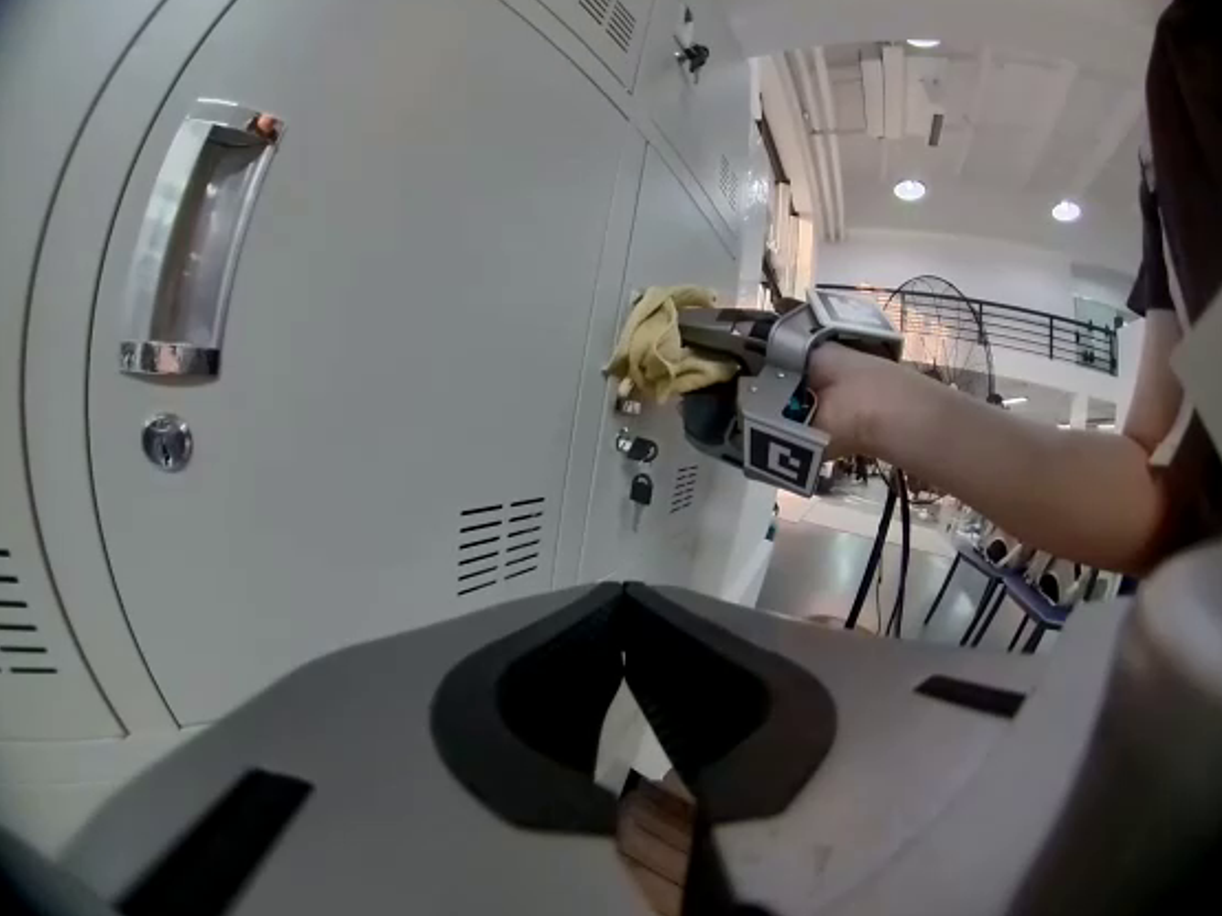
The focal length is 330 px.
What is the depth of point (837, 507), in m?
3.34
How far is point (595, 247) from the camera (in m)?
0.23
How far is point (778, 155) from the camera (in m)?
3.75
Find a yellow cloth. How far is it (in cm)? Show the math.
Pixel: (655, 362)
Opposite edges: (647, 291), (682, 393)
Size in the image = √((682 − 647)² + (393 − 291)²) = 108 px
Real size ≈ 9.2 cm
Depth = focal length × real size / size in the image = 330 × 9.2 / 108 = 28.1 cm
